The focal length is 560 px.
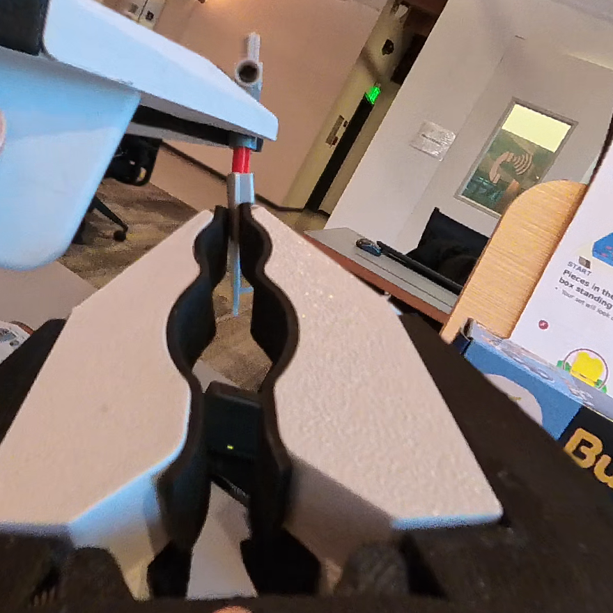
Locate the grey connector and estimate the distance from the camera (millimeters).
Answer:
(249, 70), 147 millimeters

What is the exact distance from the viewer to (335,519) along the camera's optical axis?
71mm

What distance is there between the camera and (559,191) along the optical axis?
0.439 meters

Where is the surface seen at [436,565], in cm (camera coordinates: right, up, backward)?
(1.3, -2.7, -6.5)

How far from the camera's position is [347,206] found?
4700 millimetres

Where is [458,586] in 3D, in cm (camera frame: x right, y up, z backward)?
(1.5, -2.8, -6.3)

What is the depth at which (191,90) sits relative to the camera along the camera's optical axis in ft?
0.397

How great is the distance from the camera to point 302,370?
86 millimetres

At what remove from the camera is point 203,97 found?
12.4 cm

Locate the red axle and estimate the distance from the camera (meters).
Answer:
(240, 160), 0.146 meters

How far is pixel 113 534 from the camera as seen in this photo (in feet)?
0.219

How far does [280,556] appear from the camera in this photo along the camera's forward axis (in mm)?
400
